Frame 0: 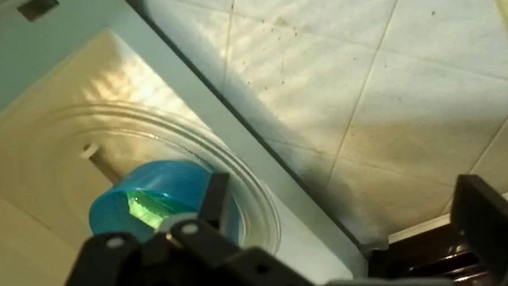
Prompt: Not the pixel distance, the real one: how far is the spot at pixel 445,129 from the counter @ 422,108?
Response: I get 0.027 m.

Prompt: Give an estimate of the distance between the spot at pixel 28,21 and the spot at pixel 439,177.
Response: They're about 0.322 m apart.

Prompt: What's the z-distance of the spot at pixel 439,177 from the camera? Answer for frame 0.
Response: The spot at pixel 439,177 sits about 0.353 m away.

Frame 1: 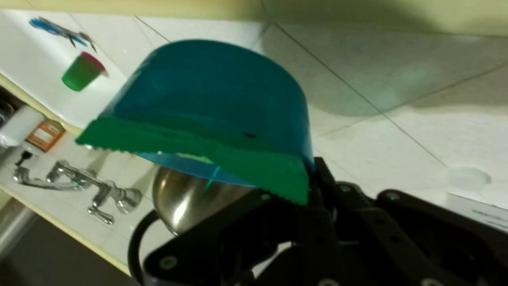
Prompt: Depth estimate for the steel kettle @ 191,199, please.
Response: It's roughly 0.402 m from the lens.

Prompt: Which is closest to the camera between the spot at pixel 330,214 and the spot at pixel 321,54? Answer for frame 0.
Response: The closer one is the spot at pixel 321,54.

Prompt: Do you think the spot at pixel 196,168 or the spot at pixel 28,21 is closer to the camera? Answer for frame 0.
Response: The spot at pixel 28,21 is nearer.

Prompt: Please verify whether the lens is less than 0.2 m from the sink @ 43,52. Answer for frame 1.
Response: Nope

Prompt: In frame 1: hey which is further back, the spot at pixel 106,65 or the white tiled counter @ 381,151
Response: The spot at pixel 106,65 is more distant.

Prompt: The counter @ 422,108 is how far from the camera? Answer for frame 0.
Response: Close to 0.315 m.

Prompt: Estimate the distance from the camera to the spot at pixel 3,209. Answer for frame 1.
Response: The spot at pixel 3,209 sits about 0.768 m away.

